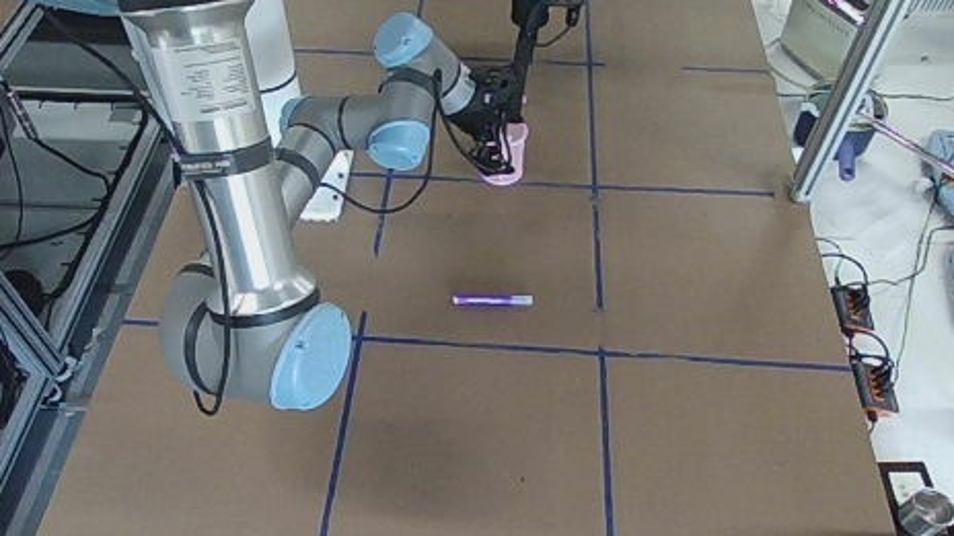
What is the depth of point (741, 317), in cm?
128.3
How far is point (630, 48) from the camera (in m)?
1.731
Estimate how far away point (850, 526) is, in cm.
106.4
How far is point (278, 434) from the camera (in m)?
1.151
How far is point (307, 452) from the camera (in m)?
1.134
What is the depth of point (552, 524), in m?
1.065
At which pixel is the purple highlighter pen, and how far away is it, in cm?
(463, 298), 129.0 cm
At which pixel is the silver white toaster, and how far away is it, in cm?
(827, 7), 173.8 cm
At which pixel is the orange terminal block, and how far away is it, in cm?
(872, 376), 128.9 cm
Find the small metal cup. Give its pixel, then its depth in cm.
(926, 514), 108.5 cm
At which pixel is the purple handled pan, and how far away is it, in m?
(860, 138), 1.622 m
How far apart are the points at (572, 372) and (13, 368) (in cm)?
160.6
